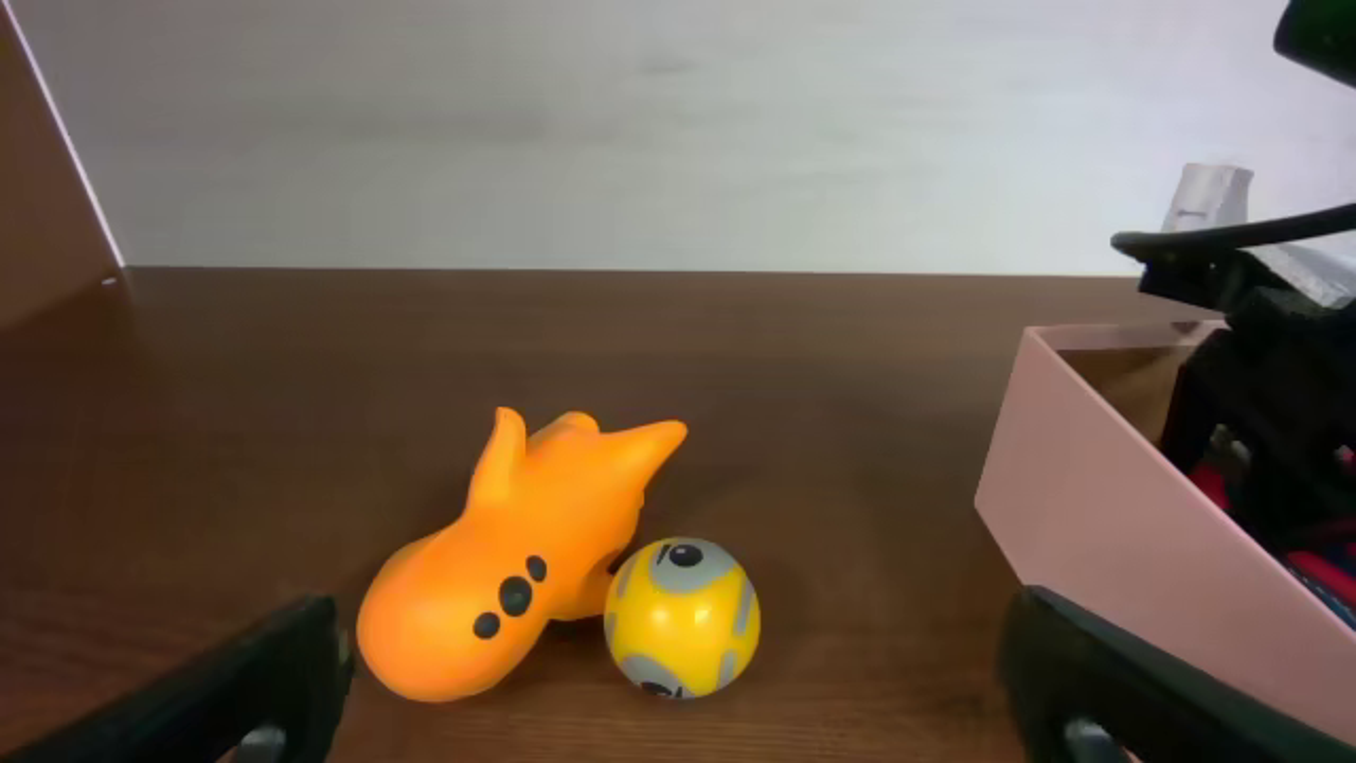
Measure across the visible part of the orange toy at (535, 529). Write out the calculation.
Real size ≈ 12.7 cm
Edge pixels: (411, 698), (605, 435)
Size in the image = sqrt((605 - 411)^2 + (698 - 435)^2) = 327 px
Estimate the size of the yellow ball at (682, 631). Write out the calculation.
Real size ≈ 5.5 cm
Edge pixels: (682, 539), (682, 698)
Size in the image = 698 - 539 = 159 px
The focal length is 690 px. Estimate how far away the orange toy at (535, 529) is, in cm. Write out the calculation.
Distance = focal length * real size / size in the image = 690 * 12.7 / 327 = 26.8 cm
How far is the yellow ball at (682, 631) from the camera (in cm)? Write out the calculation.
Distance = focal length * real size / size in the image = 690 * 5.5 / 159 = 23.9 cm
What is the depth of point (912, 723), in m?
0.253
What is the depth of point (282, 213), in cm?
60.8
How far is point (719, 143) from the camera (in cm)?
56.1
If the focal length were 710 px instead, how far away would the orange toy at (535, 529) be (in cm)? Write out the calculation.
Distance = focal length * real size / size in the image = 710 * 12.7 / 327 = 27.6 cm
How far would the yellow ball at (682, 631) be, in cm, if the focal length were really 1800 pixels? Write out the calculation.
Distance = focal length * real size / size in the image = 1800 * 5.5 / 159 = 62.3 cm
